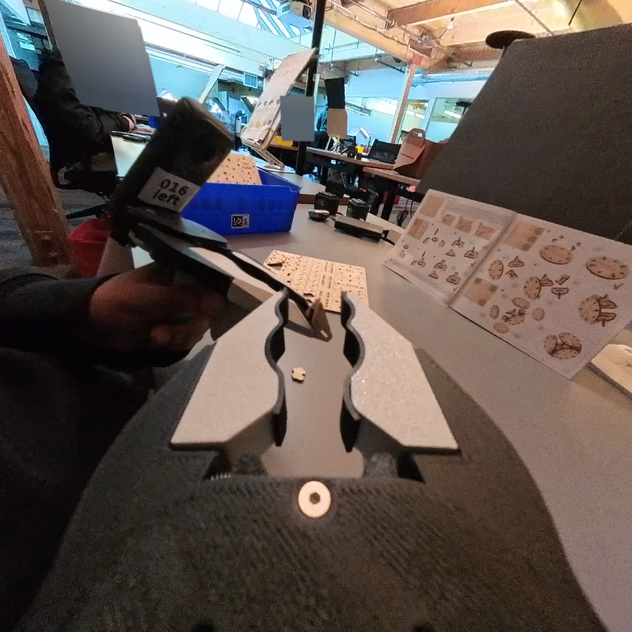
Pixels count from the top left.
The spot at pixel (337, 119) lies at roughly 9 ft from the camera.
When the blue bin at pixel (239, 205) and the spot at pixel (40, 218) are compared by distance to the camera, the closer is the blue bin at pixel (239, 205).
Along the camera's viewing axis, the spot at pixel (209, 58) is 16 ft out.
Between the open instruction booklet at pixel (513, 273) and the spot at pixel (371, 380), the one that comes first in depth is the spot at pixel (371, 380).
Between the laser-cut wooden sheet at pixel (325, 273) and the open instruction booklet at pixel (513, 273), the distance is 1 ft.
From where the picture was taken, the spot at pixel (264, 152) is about 4 ft away.
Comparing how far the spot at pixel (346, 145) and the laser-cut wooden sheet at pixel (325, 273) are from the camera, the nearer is the laser-cut wooden sheet at pixel (325, 273).
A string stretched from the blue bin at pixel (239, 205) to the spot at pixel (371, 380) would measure 2 ft.
